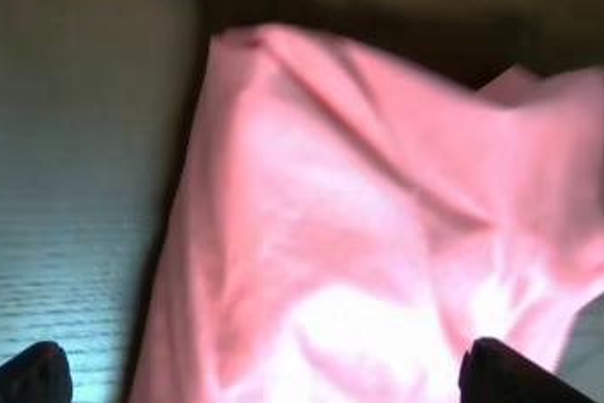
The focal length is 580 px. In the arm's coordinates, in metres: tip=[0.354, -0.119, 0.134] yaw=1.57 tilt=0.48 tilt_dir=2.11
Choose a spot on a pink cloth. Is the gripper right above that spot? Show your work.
Pink cloth: pixel (394, 230)
Spot straight below the gripper: (116, 179)
Gap right in the image ≈ 0.087 m
Gap up in the image ≈ -0.012 m
Image right, in the arm's axes = (cos(yaw), sin(yaw)) = (cos(1.57), sin(1.57)) = (0.001, 1.000)
Image up, in the arm's axes = (-sin(yaw), cos(yaw)) = (-1.000, 0.001)
Move = gap right × image right + gap up × image up = 0.087 × (0.001, 1.000) + (-0.012) × (-1.000, 0.001) = (0.012, 0.087) m
New position = tip + move = (0.354, -0.119) + (0.012, 0.087) = (0.366, -0.032) m
Length of the move = √(0.012² + 0.087²) = 0.088 m
Lined up (within 0.02 m)? 0.088 ≥ 0.02, so no
